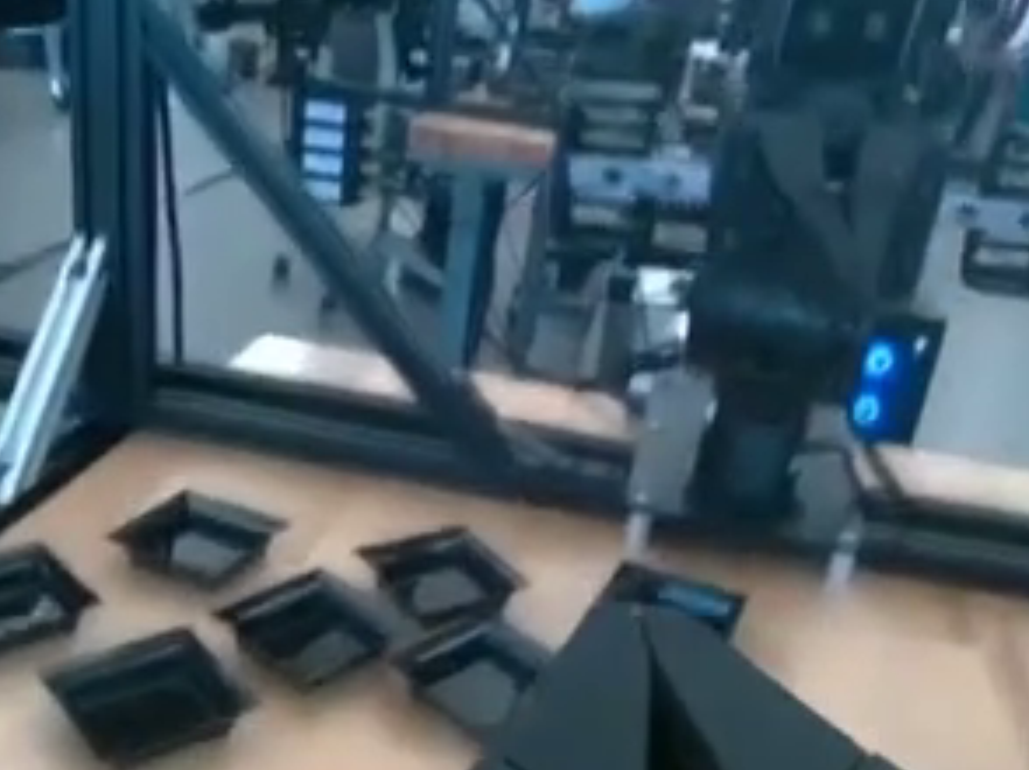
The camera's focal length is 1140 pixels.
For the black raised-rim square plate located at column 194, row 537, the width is 6.2 cm.
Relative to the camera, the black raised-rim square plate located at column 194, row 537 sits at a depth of 52.6 cm.
